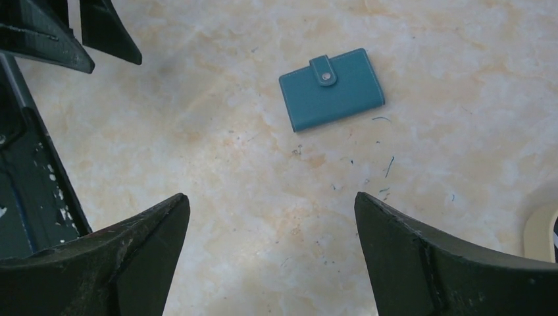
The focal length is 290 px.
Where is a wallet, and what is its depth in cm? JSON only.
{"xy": [331, 89], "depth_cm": 31.7}
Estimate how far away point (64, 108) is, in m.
0.429
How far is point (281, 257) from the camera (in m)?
0.301
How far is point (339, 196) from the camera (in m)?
0.303
